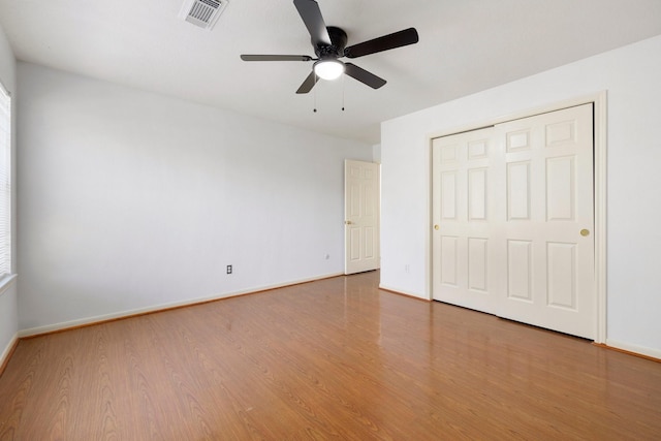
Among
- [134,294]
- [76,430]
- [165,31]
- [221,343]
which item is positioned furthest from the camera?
[134,294]

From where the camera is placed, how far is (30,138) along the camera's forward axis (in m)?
2.68

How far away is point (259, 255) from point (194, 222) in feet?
3.38

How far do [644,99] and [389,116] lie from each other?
97.3 inches

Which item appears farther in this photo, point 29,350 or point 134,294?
point 134,294

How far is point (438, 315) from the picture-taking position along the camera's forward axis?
3236 millimetres

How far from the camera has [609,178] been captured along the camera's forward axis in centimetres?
245

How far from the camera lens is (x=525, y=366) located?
2156 mm

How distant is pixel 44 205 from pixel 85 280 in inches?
32.1

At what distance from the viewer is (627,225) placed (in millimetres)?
2369

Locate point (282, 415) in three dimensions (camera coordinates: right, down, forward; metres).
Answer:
(-0.28, 1.13, 1.66)

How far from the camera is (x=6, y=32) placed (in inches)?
86.7

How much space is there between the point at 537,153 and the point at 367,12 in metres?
2.15

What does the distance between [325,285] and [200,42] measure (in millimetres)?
3465

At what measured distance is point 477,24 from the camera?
6.83 feet

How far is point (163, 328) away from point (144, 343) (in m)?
0.32

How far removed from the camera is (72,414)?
1663 mm

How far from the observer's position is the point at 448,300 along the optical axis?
3617 millimetres

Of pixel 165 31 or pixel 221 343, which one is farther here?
pixel 221 343

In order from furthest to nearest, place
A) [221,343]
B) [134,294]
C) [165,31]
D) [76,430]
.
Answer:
[134,294], [221,343], [165,31], [76,430]

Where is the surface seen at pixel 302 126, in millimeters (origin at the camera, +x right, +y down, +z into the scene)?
(-454, -1502, 4578)

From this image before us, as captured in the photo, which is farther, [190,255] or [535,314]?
[190,255]

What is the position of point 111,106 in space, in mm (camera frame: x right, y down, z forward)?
(-2333, -1207, 3045)
